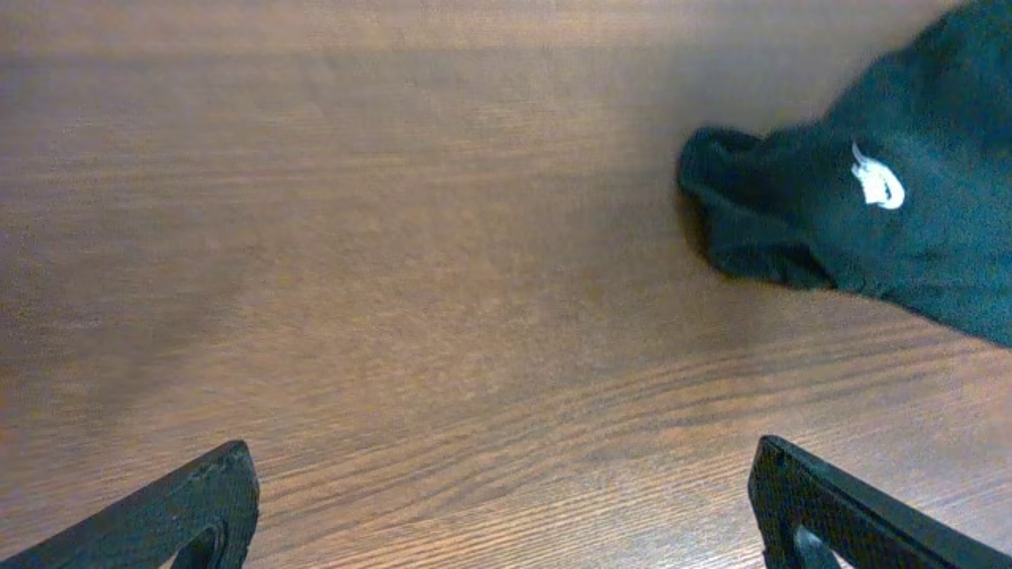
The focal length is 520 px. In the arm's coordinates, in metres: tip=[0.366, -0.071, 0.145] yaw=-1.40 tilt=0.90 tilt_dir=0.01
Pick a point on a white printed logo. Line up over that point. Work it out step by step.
White printed logo: pixel (879, 182)
Spot straight below the gripper: (437, 497)
Gap right in the image ≈ 0.272 m
Gap up in the image ≈ 0.193 m
Image right, in the arm's axes = (cos(yaw), sin(yaw)) = (cos(-1.40), sin(-1.40)) = (0.170, -0.985)
Image up, in the arm's axes = (-sin(yaw), cos(yaw)) = (0.985, 0.170)
Move = gap right × image right + gap up × image up = 0.272 × (0.170, -0.985) + 0.193 × (0.985, 0.170) = (0.236, -0.235) m
New position = tip + move = (0.366, -0.071) + (0.236, -0.235) = (0.602, -0.306) m
Distance to move = √(0.236² + (-0.235)²) = 0.333 m
Lined up before the move (within 0.02 m)? 0.333 ≥ 0.02, so no
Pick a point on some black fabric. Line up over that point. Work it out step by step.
Black fabric: pixel (919, 255)
Spot straight below the gripper: (437, 497)
Gap right in the image ≈ 0.322 m
Gap up in the image ≈ 0.160 m
Image right, in the arm's axes = (cos(yaw), sin(yaw)) = (cos(-1.40), sin(-1.40)) = (0.170, -0.985)
Image up, in the arm's axes = (-sin(yaw), cos(yaw)) = (0.985, 0.170)
Move = gap right × image right + gap up × image up = 0.322 × (0.170, -0.985) + 0.160 × (0.985, 0.170) = (0.212, -0.290) m
New position = tip + move = (0.366, -0.071) + (0.212, -0.290) = (0.578, -0.361) m
Distance to move = √(0.212² + (-0.290)²) = 0.359 m
Lined up before the move (within 0.02 m)? 0.359 ≥ 0.02, so no
